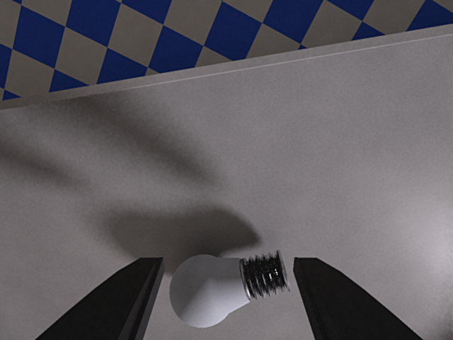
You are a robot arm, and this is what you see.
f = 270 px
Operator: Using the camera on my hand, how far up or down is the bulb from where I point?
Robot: 0.4 inches down
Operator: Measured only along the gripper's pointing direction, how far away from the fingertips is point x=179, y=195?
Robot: 0.9 inches
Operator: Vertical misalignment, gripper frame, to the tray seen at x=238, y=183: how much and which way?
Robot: 0.8 inches up
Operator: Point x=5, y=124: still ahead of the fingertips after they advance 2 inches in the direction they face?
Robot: No
